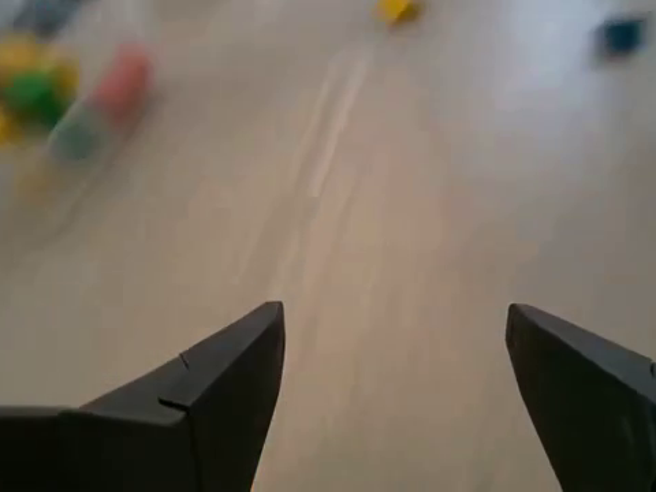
Pixel 237,256 nearer to the lens than pixel 522,79? Write 1 for yes and 0 for no.
1
depth of pixel 222,190
In centimeters, please. Roughly is fine.
35 centimeters.
Say the depth of pixel 347,347. In centimeters, please. Roughly is fine.
29 centimeters.
Straight-line distance, pixel 237,256 to pixel 342,190, in centimeters? Roughly is fine.
9 centimeters.
distance camera pixel 342,190
In centimeters, please. Roughly is fine.
34 centimeters.
What's the range from the camera to pixel 176,101, in centimeters? Roughly is fine.
39 centimeters.
how far is it pixel 176,101 to pixel 347,347
In centimeters, please. Roughly is fine.
26 centimeters.
Measure pixel 222,190 to pixel 433,409, straight line. In centimeters, please. Roughly is fine.
22 centimeters.
